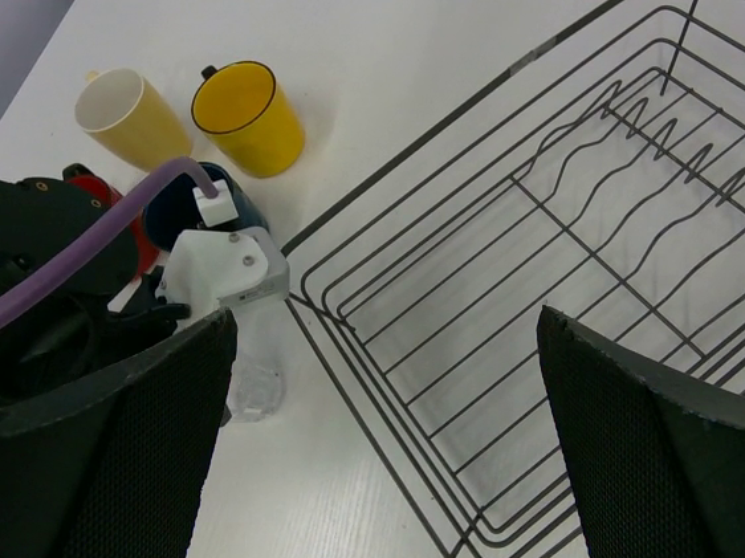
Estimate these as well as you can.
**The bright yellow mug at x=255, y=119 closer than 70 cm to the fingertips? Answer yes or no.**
Yes.

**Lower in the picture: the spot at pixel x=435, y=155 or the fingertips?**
The fingertips.

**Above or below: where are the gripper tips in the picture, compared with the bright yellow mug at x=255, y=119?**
Below.

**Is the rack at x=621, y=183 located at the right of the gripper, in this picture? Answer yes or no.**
Yes.

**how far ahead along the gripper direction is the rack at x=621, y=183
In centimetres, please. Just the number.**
24.8

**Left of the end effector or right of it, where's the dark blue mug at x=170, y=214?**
left

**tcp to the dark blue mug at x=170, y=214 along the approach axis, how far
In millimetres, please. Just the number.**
256

